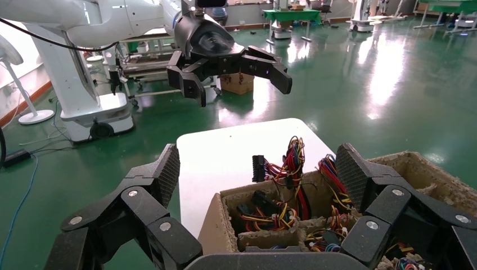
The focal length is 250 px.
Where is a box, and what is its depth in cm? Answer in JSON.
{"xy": [235, 82], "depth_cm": 304.9}
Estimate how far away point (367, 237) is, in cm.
7.4
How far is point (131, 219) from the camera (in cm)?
9.7
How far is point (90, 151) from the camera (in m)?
2.049
